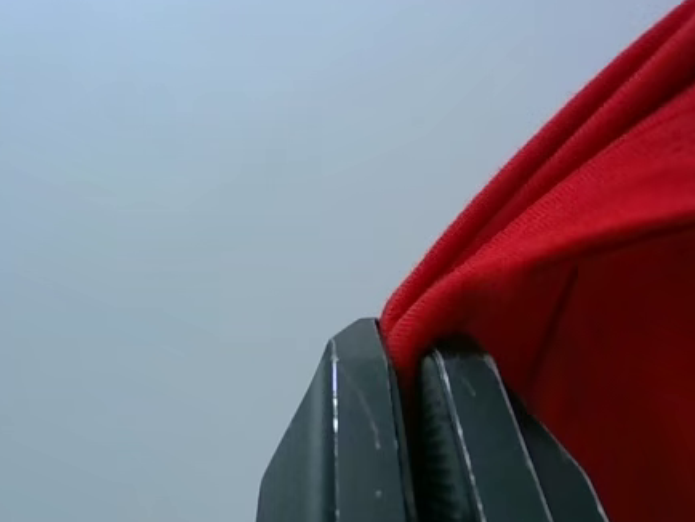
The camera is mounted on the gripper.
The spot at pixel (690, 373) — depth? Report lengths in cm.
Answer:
Roughly 11.1 centimetres.
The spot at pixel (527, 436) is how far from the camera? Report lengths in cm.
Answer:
I'd say 7.0 centimetres.
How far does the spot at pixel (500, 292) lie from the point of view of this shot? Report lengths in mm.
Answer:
Maybe 82 millimetres.
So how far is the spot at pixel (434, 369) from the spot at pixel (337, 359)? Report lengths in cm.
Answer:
Somewhere around 1.2 centimetres.
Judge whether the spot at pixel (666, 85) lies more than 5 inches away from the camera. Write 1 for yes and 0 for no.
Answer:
0
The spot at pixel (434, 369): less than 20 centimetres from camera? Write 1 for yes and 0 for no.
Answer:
1
